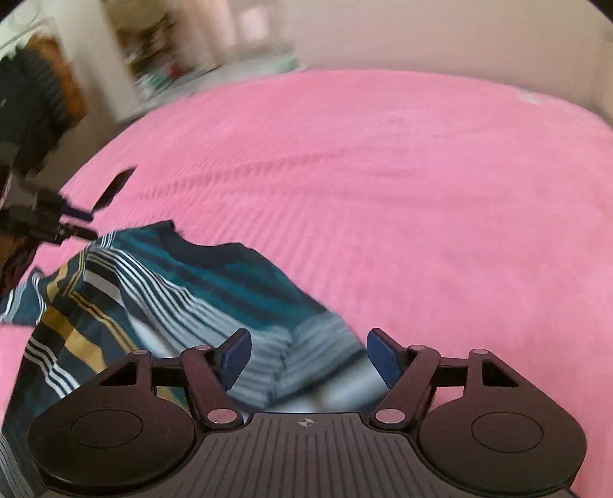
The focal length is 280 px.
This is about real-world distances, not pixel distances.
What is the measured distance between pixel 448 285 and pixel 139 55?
2.36 m

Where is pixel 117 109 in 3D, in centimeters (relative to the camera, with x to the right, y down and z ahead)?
(-139.2, -116.8, 157.3)

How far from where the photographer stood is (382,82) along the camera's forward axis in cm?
58.4

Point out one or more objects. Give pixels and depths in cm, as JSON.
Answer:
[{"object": "striped shirt", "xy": [184, 290], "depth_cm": 28.6}]

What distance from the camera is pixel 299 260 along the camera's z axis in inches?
11.32

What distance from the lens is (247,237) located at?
0.33 m

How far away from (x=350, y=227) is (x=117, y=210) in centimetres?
45.0

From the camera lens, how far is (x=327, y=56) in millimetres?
808

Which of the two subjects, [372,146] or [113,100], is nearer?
[372,146]

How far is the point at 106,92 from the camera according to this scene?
4.720 ft

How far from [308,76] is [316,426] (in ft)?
2.98

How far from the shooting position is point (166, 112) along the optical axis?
86.3 cm

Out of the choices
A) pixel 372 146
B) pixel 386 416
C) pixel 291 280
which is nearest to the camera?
pixel 386 416

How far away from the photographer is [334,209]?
1.063 ft

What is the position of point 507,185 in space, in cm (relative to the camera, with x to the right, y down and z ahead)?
(26.5, -10.3, 28.9)

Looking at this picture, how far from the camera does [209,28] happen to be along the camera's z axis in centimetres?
120.4

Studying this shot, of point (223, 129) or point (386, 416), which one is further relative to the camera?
point (223, 129)

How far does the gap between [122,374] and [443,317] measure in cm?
22.6
